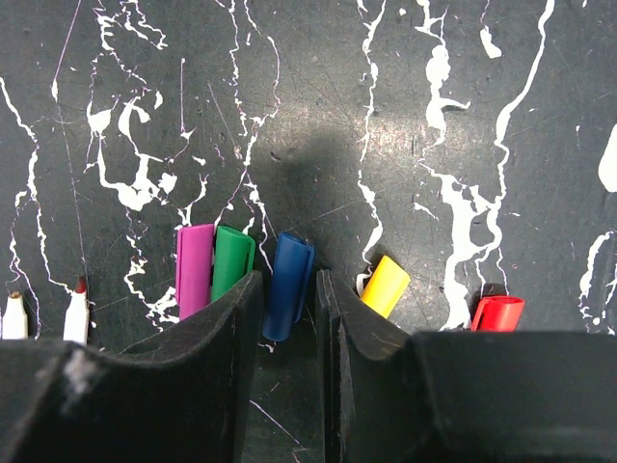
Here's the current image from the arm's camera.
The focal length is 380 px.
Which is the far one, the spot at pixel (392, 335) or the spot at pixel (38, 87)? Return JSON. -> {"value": "spot at pixel (38, 87)"}
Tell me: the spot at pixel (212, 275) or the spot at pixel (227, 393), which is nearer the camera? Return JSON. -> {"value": "spot at pixel (227, 393)"}
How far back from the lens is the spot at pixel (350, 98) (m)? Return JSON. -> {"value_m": 0.139}
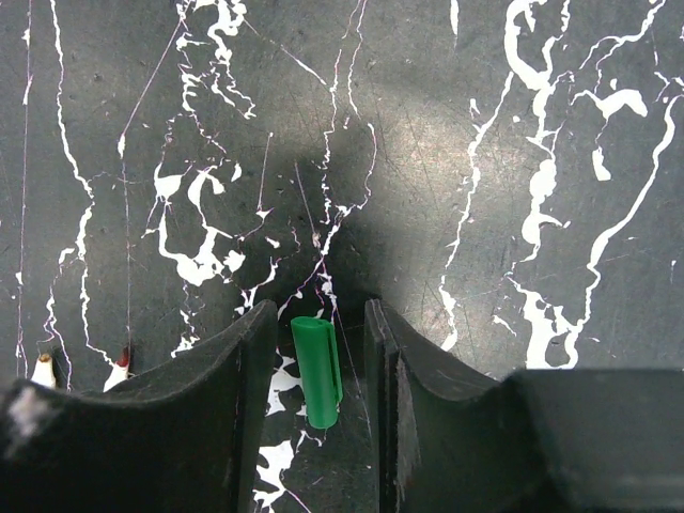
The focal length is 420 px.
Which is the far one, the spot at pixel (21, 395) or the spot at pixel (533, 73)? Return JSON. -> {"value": "spot at pixel (533, 73)"}
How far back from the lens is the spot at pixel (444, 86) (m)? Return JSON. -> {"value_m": 0.135}
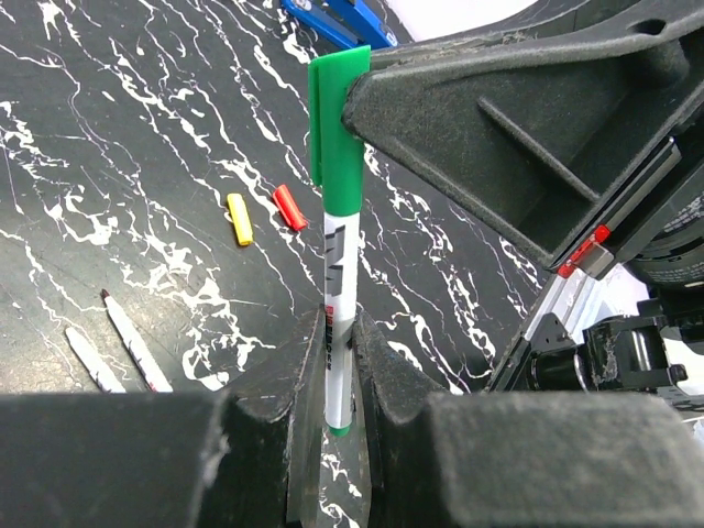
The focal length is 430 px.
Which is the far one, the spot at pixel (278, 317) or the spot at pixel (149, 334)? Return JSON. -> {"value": "spot at pixel (278, 317)"}
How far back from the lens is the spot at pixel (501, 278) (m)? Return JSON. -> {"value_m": 0.535}
